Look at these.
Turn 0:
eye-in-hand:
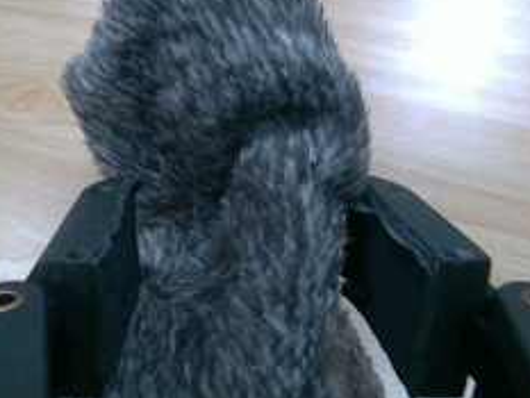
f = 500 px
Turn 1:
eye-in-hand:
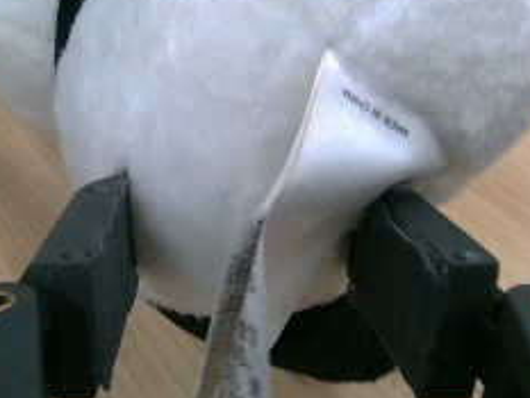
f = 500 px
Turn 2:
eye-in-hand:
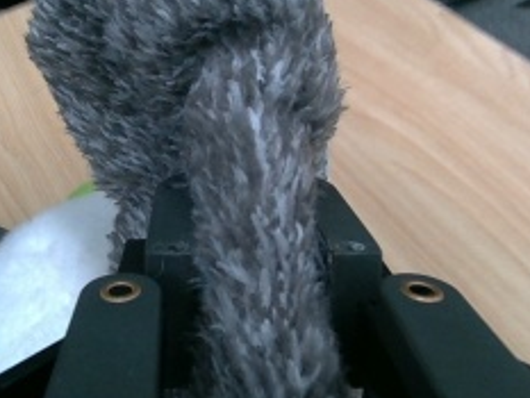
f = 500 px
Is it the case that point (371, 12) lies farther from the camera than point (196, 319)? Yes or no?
Yes
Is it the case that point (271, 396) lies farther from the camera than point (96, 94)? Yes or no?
No
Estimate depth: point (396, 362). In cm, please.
6.7 centimetres
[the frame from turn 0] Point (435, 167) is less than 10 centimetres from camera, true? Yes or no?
No
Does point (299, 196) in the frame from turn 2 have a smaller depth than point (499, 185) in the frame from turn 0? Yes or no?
Yes
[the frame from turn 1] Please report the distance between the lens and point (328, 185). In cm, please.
8.0 centimetres
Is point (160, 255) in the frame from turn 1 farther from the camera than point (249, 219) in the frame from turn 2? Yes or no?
Yes
